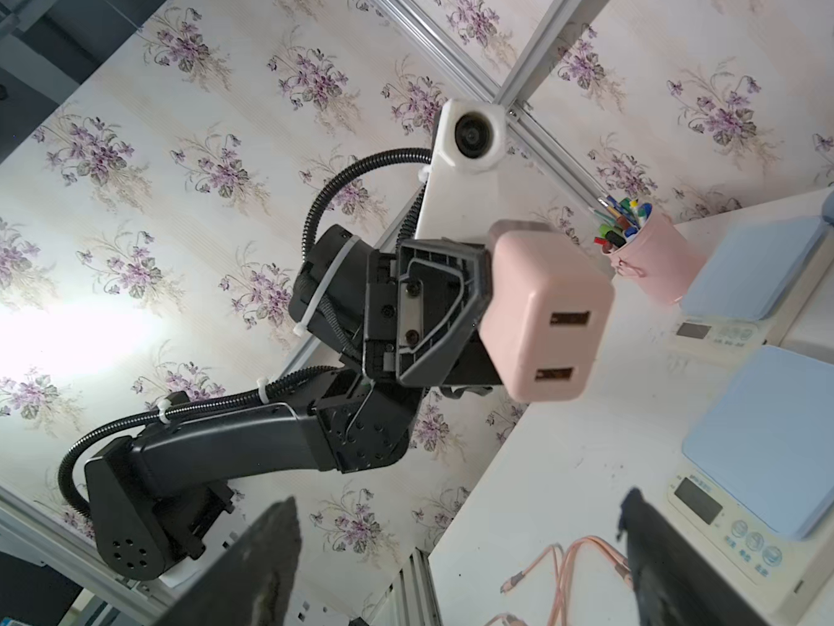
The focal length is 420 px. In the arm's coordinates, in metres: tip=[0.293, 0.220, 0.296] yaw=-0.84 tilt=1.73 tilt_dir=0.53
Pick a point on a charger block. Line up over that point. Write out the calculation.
Charger block: at (546, 316)
Spot straight below the gripper: below the image
Gap right in the image ≈ 0.044 m
Gap up in the image ≈ 0.042 m
Image right, in the arm's axes = (cos(yaw), sin(yaw)) = (cos(-0.84), sin(-0.84)) = (0.667, -0.745)
Image up, in the arm's axes = (-sin(yaw), cos(yaw)) = (0.745, 0.667)
Move = gap right · image right + gap up · image up = 0.044 · (0.667, -0.745) + 0.042 · (0.745, 0.667) = (0.061, -0.005) m
New position = tip + move = (0.293, 0.220) + (0.061, -0.005) = (0.354, 0.215) m
Distance to move = √(0.061² + (-0.005)²) = 0.061 m
Lined up before moving (within 0.02 m)? 0.061 ≥ 0.02, so no
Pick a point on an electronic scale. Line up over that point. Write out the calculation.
Electronic scale: at (788, 459)
Spot straight below the gripper: below the image
Gap right in the image ≈ 0.075 m
Gap up in the image ≈ 0.196 m
Image right, in the arm's axes = (cos(yaw), sin(yaw)) = (cos(-0.84), sin(-0.84)) = (0.667, -0.745)
Image up, in the arm's axes = (-sin(yaw), cos(yaw)) = (0.745, 0.667)
Move = gap right · image right + gap up · image up = 0.075 · (0.667, -0.745) + 0.196 · (0.745, 0.667) = (0.196, 0.075) m
New position = tip + move = (0.293, 0.220) + (0.196, 0.075) = (0.489, 0.295) m
Distance to move = √(0.196² + 0.075²) = 0.210 m
Lined up before moving (within 0.02 m)? 0.210 ≥ 0.02, so no
